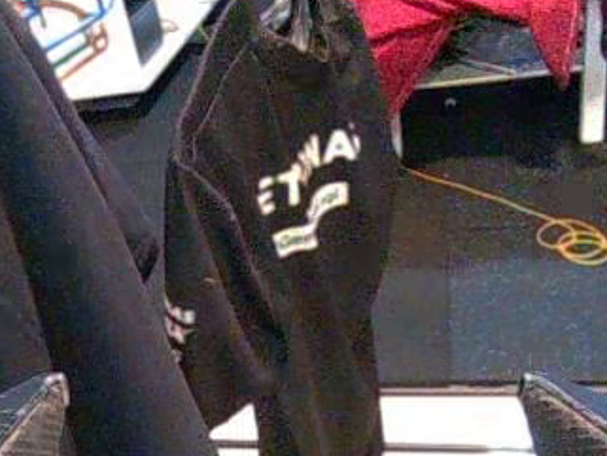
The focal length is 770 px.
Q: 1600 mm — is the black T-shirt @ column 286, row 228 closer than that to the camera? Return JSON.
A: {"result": true}
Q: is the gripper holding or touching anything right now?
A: it's hard to tell, since the black garment hangs from something at the top edge, but nothing is clearly pinched between the two jaw-like parts at the bottom corners.
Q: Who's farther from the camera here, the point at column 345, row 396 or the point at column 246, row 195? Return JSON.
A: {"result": "point at column 345, row 396"}
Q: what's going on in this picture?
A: a black garment with white lettering hangs bunched up at the top, with more dark fabric on the left, red fabric on a table behind it and a coiled orange cord on the dark floor.
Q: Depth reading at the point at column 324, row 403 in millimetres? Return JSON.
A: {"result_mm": 773}
